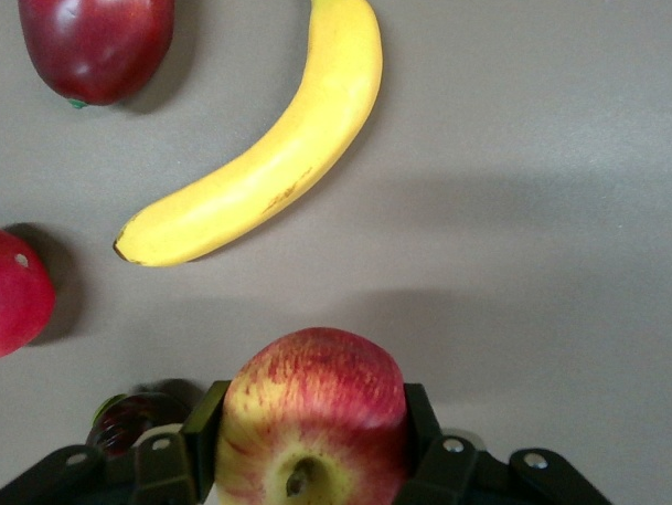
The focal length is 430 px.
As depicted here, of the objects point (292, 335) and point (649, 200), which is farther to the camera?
point (649, 200)

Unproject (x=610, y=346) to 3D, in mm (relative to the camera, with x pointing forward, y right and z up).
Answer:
(247, 162, -55)

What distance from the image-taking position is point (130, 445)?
8.61 inches

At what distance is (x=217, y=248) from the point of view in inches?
9.99

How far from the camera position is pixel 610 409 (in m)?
0.25

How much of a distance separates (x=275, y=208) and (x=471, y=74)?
12.9 centimetres

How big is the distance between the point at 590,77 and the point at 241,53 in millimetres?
191

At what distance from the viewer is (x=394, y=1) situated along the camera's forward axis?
9.00 inches

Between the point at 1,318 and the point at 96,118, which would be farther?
the point at 96,118

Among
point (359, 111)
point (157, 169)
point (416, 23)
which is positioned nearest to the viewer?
point (359, 111)

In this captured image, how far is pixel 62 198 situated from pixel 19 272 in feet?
0.17

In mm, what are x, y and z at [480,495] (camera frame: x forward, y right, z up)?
(101, 35, -58)

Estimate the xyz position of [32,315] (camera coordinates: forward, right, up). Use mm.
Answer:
(231, -163, -34)

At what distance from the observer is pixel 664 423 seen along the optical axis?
25.1 centimetres

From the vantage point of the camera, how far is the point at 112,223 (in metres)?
0.26

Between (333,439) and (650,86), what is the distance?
9.63 inches

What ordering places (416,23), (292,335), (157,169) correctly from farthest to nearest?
(157,169) > (416,23) > (292,335)

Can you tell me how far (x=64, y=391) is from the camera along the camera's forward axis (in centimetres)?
27.3

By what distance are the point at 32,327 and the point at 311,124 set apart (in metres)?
0.19

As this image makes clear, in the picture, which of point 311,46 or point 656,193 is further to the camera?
point 656,193

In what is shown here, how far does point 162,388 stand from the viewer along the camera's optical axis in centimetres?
26.9

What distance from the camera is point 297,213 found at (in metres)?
0.25

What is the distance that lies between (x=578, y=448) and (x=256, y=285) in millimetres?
221
